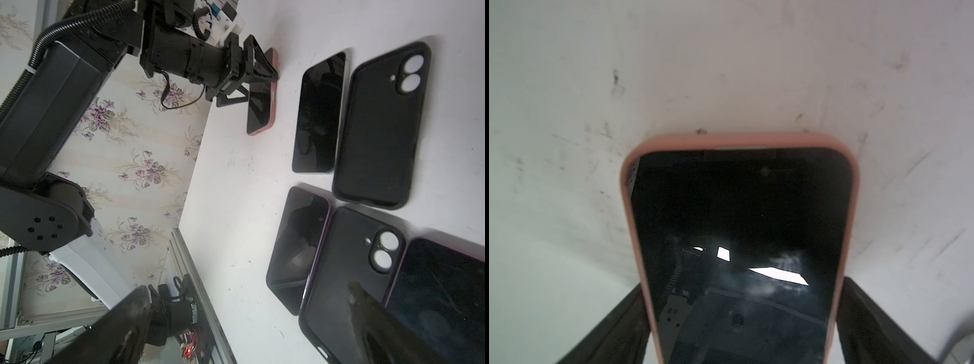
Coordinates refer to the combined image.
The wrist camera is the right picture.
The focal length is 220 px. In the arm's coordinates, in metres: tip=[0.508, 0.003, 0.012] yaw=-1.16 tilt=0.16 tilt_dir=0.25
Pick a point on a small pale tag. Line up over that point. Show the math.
Small pale tag: pixel (632, 174)
Spot straight below the gripper: (746, 290)
Error right in the image: about -0.035 m
Error up in the image: about 0.053 m
Image right, in the arm's axes = (cos(yaw), sin(yaw)) = (cos(-1.16), sin(-1.16)) = (0.399, -0.917)
Image up, in the arm's axes = (-sin(yaw), cos(yaw)) = (0.917, 0.399)
Move = error right * image right + error up * image up = -0.035 * (0.399, -0.917) + 0.053 * (0.917, 0.399) = (0.035, 0.053) m
Goal = tip + move = (0.508, 0.003) + (0.035, 0.053) = (0.543, 0.056) m
Length of the move = sqrt(0.035^2 + 0.053^2) = 0.064 m
Already lined up (within 0.02 m)? 0.064 >= 0.02, so no
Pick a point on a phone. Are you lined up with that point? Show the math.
Phone: pixel (741, 208)
Spot straight below the gripper: (746, 290)
Error right in the image: about -0.002 m
Error up in the image: about 0.042 m
Image right, in the arm's axes = (cos(yaw), sin(yaw)) = (cos(-1.16), sin(-1.16)) = (0.399, -0.917)
Image up, in the arm's axes = (-sin(yaw), cos(yaw)) = (0.917, 0.399)
Move = error right * image right + error up * image up = -0.002 * (0.399, -0.917) + 0.042 * (0.917, 0.399) = (0.038, 0.019) m
Goal = tip + move = (0.508, 0.003) + (0.038, 0.019) = (0.546, 0.022) m
Length of the move = sqrt(0.038^2 + 0.019^2) = 0.042 m
Lined up (within 0.02 m)? 0.042 >= 0.02, so no
